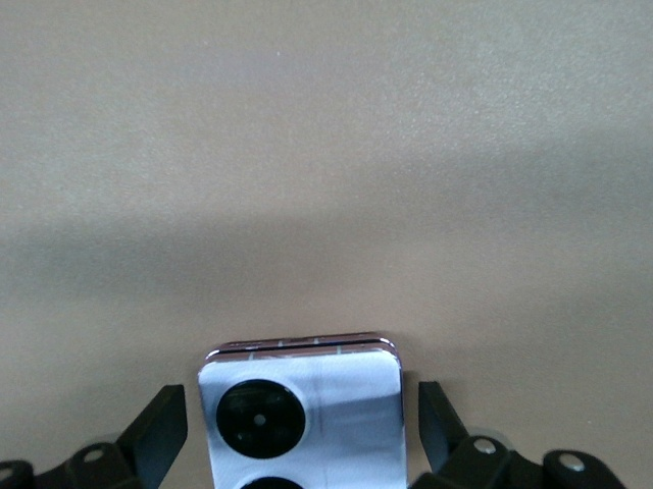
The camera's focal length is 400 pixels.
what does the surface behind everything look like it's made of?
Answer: It looks like a smooth, slightly shiny beige sheet, maybe plastic or coated fabric.
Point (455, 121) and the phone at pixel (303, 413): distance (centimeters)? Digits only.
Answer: 11.6
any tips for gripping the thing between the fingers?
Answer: Grip gently by the side edges, avoid the lenses.
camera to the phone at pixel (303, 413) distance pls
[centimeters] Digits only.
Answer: 13.9
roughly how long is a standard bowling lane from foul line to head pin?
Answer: It's about 18.3 m, or 60 feet.
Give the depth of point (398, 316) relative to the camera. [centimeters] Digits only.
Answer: 15.1
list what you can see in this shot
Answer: A phone with big round camera lenses, two black gripper fingers with screws, and a plain beige surface.
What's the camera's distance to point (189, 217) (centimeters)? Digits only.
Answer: 14.6
